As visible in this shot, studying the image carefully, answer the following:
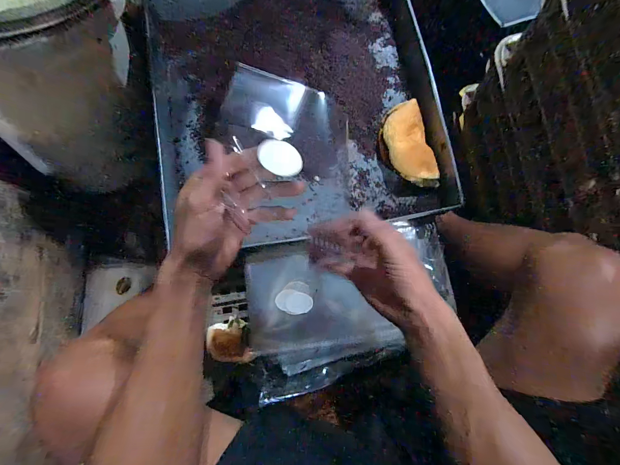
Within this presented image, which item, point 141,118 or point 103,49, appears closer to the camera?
point 103,49

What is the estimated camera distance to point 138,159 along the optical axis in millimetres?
603

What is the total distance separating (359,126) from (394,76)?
118 mm

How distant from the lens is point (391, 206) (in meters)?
0.525

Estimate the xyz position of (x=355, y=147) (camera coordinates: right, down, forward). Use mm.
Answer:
(81, -150, 546)

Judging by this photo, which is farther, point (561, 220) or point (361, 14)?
point (361, 14)

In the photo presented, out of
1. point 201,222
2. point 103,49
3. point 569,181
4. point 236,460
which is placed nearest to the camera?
point 201,222

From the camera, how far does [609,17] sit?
0.354m

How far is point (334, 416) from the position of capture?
404 millimetres

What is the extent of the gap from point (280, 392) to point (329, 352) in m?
0.088

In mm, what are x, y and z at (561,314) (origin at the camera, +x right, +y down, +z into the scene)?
(282, 91, 345)

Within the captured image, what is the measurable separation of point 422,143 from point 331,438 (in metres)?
0.446

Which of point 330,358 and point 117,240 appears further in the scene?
point 117,240

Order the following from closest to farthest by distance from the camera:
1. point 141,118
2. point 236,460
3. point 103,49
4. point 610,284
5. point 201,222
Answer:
point 201,222
point 610,284
point 236,460
point 103,49
point 141,118

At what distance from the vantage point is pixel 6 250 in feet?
1.596

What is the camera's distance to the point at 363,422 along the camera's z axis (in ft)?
1.298

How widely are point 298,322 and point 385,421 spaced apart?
0.566 feet

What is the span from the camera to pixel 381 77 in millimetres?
567

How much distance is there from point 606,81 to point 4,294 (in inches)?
34.70

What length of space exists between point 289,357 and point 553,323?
33.6 cm

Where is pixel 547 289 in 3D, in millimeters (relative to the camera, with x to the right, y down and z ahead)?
(281, 67, 364)

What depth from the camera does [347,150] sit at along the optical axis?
1.790 ft

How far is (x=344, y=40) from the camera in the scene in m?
0.585
